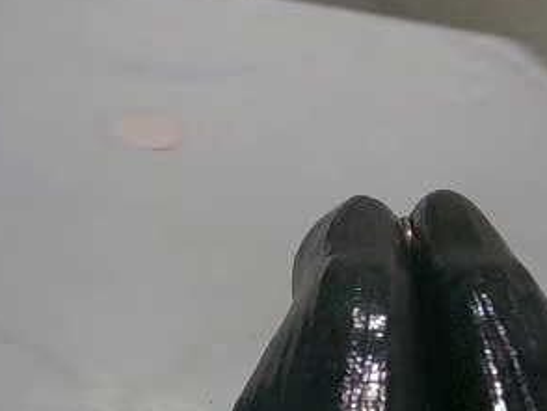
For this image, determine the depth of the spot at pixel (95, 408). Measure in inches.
roughly 9.5 inches

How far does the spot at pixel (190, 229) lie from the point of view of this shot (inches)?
roughly 13.6 inches

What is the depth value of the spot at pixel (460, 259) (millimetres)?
roughly 77 millimetres

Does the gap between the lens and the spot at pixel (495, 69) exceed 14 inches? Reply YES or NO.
YES

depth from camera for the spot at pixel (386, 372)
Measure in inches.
roughly 2.5 inches

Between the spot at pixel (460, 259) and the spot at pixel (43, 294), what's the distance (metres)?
roughly 0.236 metres

